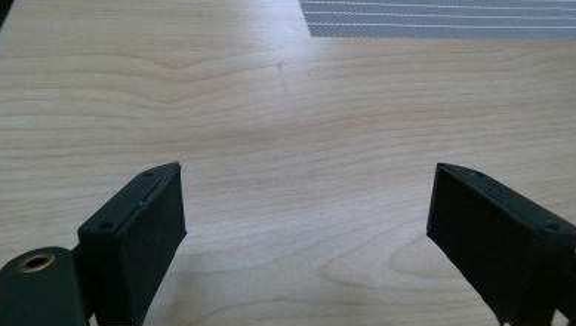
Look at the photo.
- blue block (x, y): Not visible.
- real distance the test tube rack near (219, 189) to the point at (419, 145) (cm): Can't see any test tube rack.
- range to the point at (322, 137) (cm): 16.2
- closer to camera (the point at (538, 145) vs the point at (270, 221)): point at (270, 221)
